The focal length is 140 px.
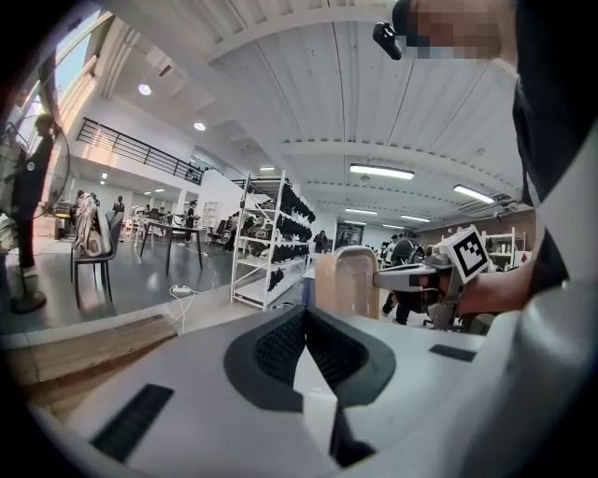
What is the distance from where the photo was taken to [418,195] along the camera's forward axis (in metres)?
3.160

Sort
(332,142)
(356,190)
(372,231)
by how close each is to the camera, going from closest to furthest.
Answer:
1. (332,142)
2. (356,190)
3. (372,231)

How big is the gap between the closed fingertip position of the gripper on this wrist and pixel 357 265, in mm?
135

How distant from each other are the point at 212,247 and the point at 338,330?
525.6cm

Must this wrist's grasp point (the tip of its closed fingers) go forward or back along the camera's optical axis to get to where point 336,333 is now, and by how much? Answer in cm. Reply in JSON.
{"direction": "back", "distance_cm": 3.8}

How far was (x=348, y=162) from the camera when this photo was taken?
2713 millimetres

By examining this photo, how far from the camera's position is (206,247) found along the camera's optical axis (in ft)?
13.291

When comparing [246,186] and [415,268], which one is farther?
[246,186]

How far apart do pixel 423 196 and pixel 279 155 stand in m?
3.890

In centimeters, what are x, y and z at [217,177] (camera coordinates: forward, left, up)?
(545.1, 381.3, 255.6)

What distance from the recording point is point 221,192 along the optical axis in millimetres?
5370

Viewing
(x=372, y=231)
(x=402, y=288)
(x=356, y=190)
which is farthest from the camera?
(x=372, y=231)

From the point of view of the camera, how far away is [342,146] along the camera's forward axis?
215.4 centimetres

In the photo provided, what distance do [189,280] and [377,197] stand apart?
485.1cm

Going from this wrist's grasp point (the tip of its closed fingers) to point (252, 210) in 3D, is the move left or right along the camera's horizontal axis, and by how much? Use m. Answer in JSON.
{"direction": "left", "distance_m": 0.750}

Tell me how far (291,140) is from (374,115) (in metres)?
1.497

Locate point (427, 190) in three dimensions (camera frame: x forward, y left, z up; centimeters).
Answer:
(282.3, -318.0, 113.4)

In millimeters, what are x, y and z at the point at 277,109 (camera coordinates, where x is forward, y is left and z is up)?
(1610, 360, 1806)

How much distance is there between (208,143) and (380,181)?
6.963m

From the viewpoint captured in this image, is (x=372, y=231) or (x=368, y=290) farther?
(x=372, y=231)

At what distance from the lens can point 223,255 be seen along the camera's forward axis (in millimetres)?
3650

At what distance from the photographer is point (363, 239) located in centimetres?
475.8

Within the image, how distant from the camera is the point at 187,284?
4.903ft

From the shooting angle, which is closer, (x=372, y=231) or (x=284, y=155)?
(x=284, y=155)

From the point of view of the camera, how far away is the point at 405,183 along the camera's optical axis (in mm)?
2887

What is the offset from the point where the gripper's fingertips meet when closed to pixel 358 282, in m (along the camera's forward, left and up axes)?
(0.108, -0.083, -0.025)

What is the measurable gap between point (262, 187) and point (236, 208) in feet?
12.530
